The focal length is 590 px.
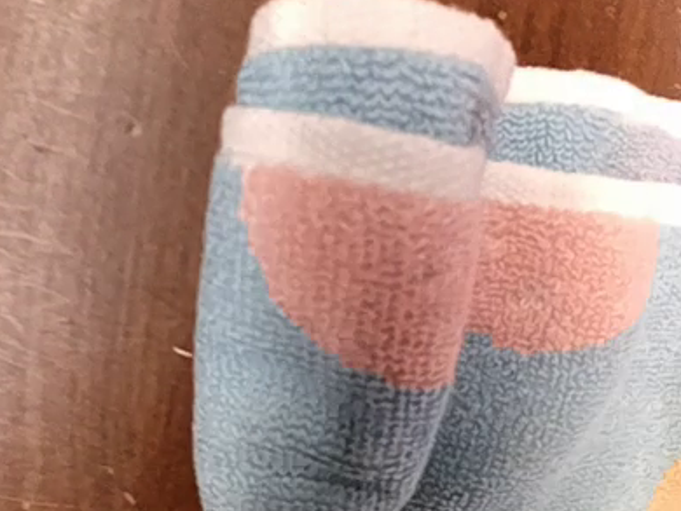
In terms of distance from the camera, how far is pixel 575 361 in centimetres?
10.4

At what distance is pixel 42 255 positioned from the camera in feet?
0.28

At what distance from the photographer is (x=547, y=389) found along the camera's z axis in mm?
103

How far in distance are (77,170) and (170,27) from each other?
0.087 feet

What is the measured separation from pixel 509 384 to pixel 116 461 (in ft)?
0.23

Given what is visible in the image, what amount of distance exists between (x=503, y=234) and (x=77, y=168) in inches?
2.76

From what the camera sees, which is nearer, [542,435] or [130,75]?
[130,75]

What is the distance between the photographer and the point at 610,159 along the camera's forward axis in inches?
3.97

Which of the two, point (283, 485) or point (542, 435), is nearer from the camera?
point (283, 485)

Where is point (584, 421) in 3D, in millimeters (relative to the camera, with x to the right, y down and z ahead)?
(48, 32, 106)

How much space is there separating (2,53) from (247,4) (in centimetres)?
4.0

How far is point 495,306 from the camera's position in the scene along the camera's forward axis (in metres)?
0.10

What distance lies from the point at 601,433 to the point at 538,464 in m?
0.01

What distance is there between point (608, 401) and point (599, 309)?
2.0 centimetres

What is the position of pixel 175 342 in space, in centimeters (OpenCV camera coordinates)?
(-2.6, 1.4, 9.1)

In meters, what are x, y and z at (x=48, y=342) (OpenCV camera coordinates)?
(-0.046, 0.015, 0.086)

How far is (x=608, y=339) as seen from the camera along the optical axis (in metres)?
0.10

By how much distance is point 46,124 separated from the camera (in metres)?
0.08

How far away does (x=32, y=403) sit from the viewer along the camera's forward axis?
0.285 feet

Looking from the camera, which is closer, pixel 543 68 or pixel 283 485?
pixel 283 485

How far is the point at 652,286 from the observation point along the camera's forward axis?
106 millimetres
